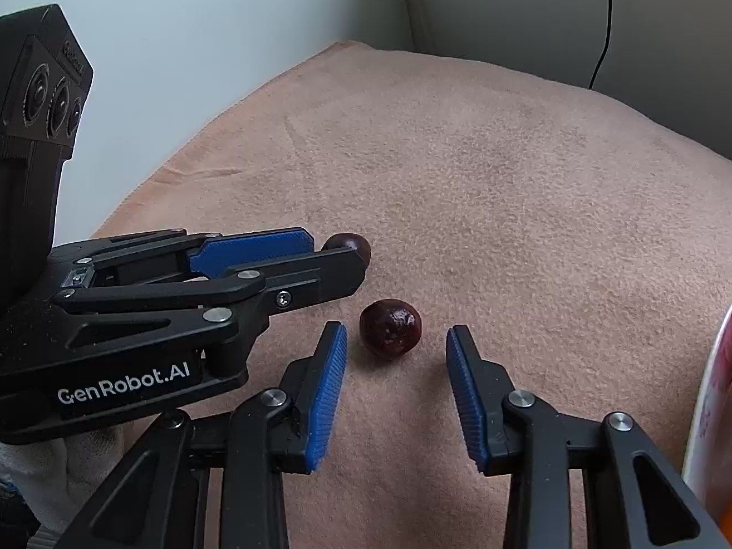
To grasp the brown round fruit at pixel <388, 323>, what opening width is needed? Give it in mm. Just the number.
23
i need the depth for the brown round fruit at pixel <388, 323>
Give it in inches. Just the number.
4.8
